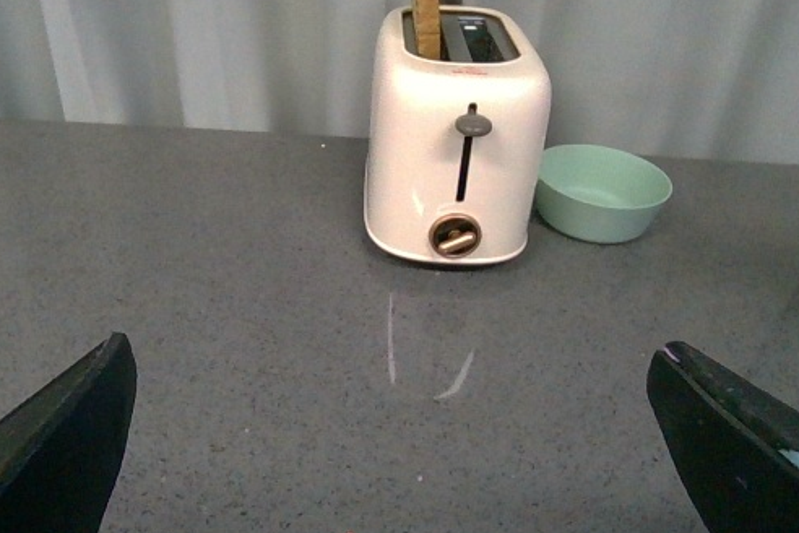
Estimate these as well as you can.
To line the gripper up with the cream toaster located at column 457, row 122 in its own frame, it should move 7.7 cm right and 8.9 cm down.
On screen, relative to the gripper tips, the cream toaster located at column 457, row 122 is higher.
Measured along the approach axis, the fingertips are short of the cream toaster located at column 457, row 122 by 33.3 cm.
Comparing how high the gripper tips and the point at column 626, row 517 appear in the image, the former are higher.
